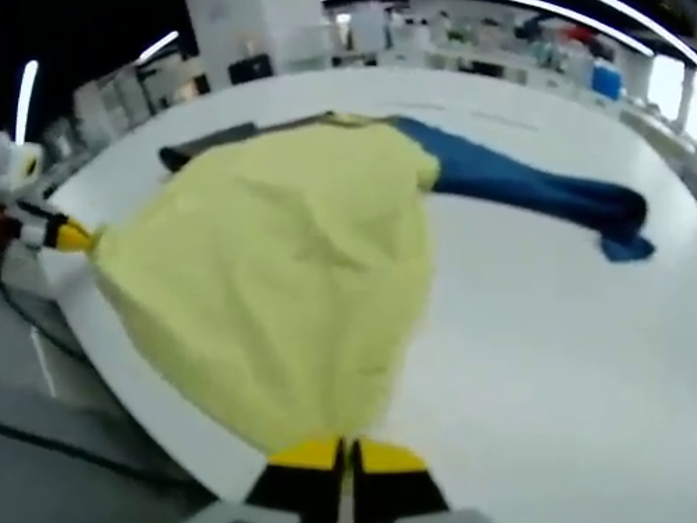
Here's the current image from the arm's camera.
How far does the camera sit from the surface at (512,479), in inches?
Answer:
The surface at (512,479) lies at roughly 3.5 inches from the camera.
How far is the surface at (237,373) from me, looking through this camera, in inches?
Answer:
The distance from the camera to the surface at (237,373) comes out to 5.3 inches.
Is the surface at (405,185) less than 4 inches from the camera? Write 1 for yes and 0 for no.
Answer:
0
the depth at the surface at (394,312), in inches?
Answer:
The distance from the camera to the surface at (394,312) is 6.3 inches.
